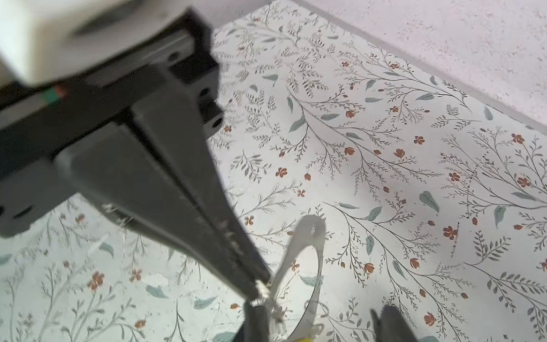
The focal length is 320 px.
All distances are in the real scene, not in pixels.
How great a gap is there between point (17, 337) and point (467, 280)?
49.1 cm

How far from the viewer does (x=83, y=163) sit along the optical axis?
0.109 meters

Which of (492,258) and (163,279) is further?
(163,279)

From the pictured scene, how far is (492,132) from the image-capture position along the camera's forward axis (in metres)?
0.429

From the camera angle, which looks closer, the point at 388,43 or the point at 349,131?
the point at 349,131

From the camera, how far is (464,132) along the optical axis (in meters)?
0.438

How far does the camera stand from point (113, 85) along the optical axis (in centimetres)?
11.8

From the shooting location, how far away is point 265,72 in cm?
59.8

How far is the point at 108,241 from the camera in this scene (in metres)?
0.448

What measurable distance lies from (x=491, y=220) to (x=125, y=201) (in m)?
0.406

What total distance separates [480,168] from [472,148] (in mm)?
35

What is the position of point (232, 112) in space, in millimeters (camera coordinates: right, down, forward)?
(-64, -95, 549)

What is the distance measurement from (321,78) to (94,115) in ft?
1.626

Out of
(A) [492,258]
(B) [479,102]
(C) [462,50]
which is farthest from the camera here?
(C) [462,50]

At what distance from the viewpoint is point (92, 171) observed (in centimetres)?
11.0

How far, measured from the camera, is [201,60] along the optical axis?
0.490ft

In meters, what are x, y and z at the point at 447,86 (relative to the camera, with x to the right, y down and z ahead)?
(0.305, -0.138, 0.498)
